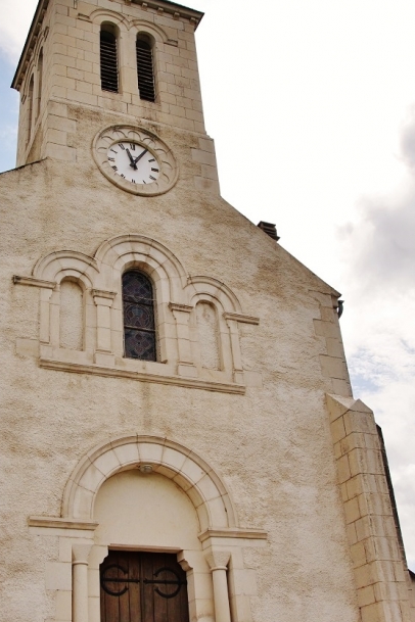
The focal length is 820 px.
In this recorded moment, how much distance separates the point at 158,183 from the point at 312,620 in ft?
26.2

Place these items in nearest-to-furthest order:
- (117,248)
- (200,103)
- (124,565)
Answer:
(124,565), (117,248), (200,103)

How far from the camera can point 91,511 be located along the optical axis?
11.2 metres

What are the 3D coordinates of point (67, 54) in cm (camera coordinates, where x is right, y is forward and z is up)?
(-277, 1620, 508)

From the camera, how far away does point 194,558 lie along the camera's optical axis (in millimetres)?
11871

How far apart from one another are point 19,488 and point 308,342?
231 inches

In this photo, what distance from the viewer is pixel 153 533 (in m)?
11.8

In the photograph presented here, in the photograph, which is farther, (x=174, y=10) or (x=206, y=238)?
(x=174, y=10)

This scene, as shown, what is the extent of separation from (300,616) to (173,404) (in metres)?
3.59

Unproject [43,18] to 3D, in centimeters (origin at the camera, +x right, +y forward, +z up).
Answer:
(-361, 1795, 642)

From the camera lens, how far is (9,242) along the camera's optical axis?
12891 mm

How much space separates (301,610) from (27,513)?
13.9 ft

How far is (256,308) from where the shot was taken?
14.5 meters

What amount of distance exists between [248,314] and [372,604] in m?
5.09

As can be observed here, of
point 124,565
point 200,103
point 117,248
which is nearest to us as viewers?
point 124,565

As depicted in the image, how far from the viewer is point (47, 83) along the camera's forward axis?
1611 cm

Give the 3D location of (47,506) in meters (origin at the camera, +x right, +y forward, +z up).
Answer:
(-2.17, 10.97, -2.65)

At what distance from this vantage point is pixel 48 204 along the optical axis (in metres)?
13.7

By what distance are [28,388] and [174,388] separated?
236 centimetres

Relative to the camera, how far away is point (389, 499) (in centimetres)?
1299

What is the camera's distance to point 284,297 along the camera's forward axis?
14878 millimetres

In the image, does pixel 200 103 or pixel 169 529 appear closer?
pixel 169 529

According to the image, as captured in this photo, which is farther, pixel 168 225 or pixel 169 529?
pixel 168 225
